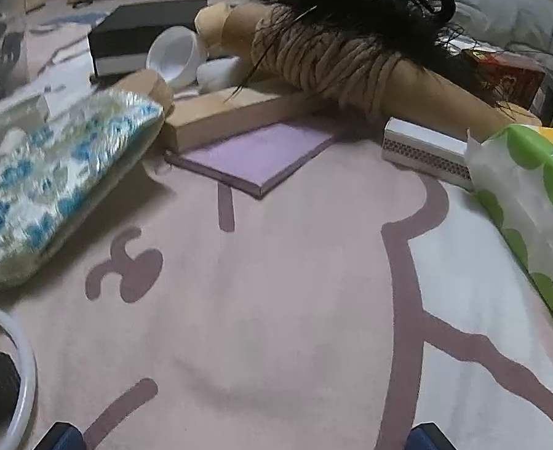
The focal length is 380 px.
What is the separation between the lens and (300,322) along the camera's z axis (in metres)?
0.124

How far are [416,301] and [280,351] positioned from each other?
0.178 ft

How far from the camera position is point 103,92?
0.165 m

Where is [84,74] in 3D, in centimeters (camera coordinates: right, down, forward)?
(-19.0, -16.9, 34.0)

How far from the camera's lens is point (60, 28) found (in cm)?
45.8

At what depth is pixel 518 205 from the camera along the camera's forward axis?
14.9 centimetres

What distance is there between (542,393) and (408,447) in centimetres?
6.2

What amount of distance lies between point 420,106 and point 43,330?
0.212m

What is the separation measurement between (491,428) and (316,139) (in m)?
0.172

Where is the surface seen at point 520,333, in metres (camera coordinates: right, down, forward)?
(0.096, 0.036, 0.122)

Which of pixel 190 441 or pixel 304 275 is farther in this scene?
pixel 304 275

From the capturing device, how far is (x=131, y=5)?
336 millimetres

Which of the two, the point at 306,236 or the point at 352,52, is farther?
the point at 352,52

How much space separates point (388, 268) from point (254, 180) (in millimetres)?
75

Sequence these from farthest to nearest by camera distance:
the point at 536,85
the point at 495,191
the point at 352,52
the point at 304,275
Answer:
1. the point at 536,85
2. the point at 352,52
3. the point at 495,191
4. the point at 304,275

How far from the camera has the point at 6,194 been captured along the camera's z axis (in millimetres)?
137

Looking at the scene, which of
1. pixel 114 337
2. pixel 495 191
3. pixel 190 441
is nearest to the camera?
pixel 190 441

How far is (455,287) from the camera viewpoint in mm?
137

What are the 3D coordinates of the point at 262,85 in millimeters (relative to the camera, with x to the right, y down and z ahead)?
(-7, -93, 239)

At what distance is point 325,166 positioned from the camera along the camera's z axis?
0.647 ft

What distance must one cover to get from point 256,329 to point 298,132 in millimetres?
137

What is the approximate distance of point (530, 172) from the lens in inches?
5.54

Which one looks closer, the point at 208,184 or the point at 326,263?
the point at 326,263
